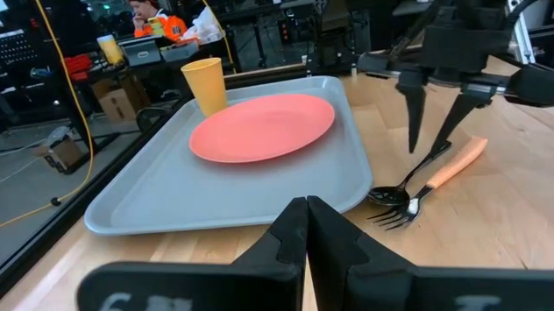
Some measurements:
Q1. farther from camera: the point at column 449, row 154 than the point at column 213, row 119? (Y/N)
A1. N

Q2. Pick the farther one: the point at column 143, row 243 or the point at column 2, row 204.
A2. The point at column 2, row 204

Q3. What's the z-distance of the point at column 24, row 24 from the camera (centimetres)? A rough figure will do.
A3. 187 centimetres

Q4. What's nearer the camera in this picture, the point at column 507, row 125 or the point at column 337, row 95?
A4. The point at column 507, row 125

